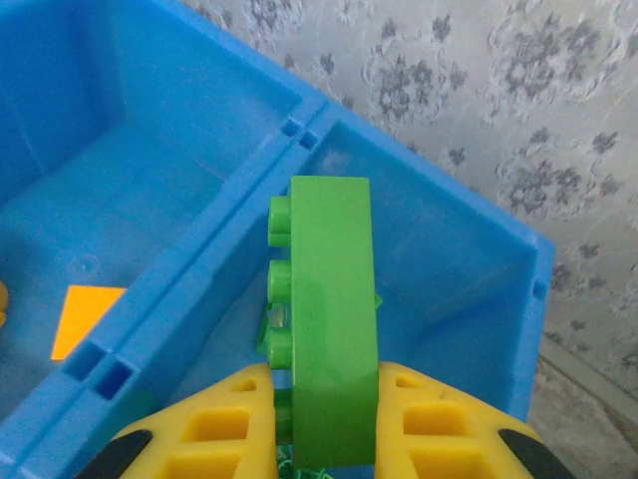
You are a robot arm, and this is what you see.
the spot at pixel <609, 32> / the spot at pixel <607, 205> distance (m) = 0.107
distance from the green brick at <335, 319> to the divider at <199, 289> (m) = 0.077
depth of the green brick at <335, 319> (m) = 0.085
the divider at <199, 289> depth (m) = 0.146
depth of the spot at pixel <355, 239> (m) = 0.091
distance camera to the spot at pixel <290, 163> (m) = 0.188
the spot at pixel <609, 32> depth (from camera) (m) = 0.191
the spot at pixel <607, 205> distance to camera (m) = 0.248
